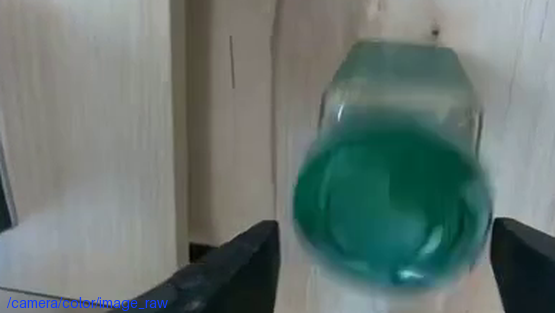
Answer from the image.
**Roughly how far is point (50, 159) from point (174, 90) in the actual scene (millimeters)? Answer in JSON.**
{"answer_mm": 59}

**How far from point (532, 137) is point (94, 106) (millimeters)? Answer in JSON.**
{"answer_mm": 176}

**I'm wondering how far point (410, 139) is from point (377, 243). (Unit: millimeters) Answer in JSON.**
{"answer_mm": 24}

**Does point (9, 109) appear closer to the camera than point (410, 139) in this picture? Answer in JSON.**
{"answer": false}

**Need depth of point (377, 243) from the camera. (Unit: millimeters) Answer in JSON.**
{"answer_mm": 101}

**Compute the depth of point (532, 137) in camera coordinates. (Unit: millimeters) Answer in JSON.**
{"answer_mm": 185}

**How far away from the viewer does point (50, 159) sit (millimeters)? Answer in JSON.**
{"answer_mm": 192}

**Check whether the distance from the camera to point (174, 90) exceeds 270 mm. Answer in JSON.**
{"answer": false}

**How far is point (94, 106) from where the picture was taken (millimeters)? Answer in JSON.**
{"answer_mm": 181}

